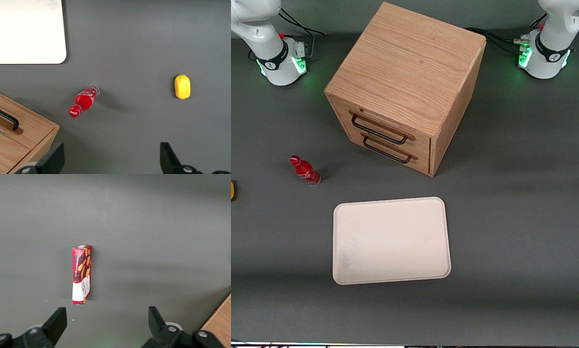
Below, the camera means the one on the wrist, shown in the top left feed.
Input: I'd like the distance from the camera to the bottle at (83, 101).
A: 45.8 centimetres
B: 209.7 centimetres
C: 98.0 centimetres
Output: A
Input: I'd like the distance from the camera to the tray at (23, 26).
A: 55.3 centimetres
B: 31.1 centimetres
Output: A
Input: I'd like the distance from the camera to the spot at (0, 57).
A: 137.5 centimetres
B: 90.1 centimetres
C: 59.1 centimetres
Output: C
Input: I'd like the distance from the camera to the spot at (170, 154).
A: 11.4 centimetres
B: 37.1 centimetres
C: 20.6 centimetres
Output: A
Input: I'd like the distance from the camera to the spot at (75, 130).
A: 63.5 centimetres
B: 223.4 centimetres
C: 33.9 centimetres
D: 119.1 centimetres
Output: A
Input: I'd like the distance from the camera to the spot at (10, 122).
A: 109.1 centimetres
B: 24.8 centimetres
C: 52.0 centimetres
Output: C
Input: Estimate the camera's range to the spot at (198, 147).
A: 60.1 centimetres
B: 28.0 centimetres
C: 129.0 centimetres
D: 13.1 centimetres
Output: A
